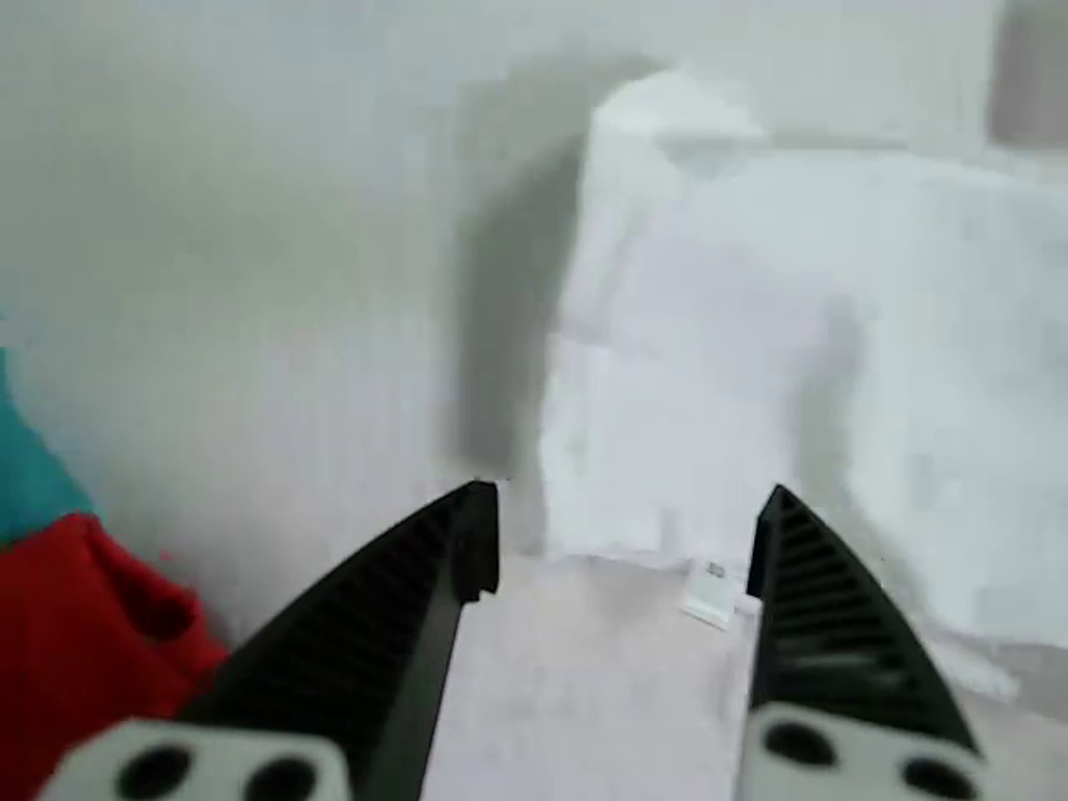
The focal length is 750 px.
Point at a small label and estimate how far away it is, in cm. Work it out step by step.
Pixel: (713, 591)
Opposite edges: (703, 620), (719, 564)
Size in the image = sqrt((719 - 703)^2 + (620 - 564)^2) = 58 px
Physical size: about 1.8 cm
Depth = focal length * physical size / size in the image = 750 * 1.8 / 58 = 23.3 cm
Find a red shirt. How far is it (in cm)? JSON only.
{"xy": [67, 653], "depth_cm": 16.5}
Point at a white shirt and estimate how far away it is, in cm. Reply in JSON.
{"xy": [801, 334], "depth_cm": 20.8}
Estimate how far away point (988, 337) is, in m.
0.207
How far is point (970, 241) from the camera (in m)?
0.203
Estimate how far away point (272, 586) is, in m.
0.225
